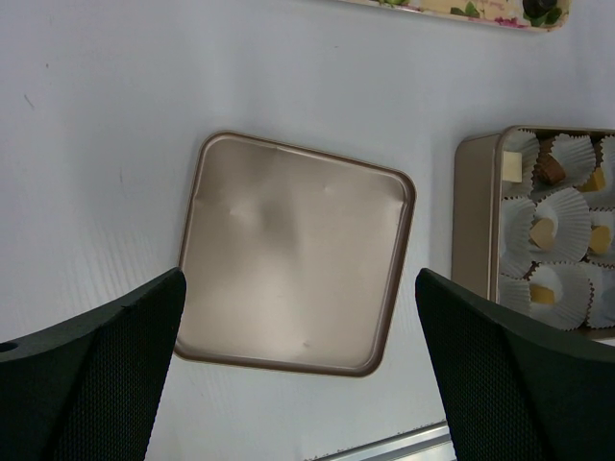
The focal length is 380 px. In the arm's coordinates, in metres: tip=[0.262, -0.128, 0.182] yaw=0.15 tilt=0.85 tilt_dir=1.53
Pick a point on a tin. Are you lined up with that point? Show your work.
Tin: pixel (477, 230)
Where the gripper would land if lowered straight down: (259, 245)
Error right in the image ≈ 0.180 m
Error up in the image ≈ 0.012 m
Image right, in the arm's axes = (cos(yaw), sin(yaw)) = (cos(0.15), sin(0.15)) = (0.989, 0.149)
Image up, in the arm's axes = (-sin(yaw), cos(yaw)) = (-0.149, 0.989)
Move = error right · image right + error up · image up = 0.180 · (0.989, 0.149) + 0.012 · (-0.149, 0.989) = (0.176, 0.039) m
Goal = tip + move = (0.262, -0.128) + (0.176, 0.039) = (0.438, -0.089) m
Length of the move = √(0.176² + 0.039²) = 0.180 m
Lined up (within 0.02 m)? 0.180 ≥ 0.02, so no
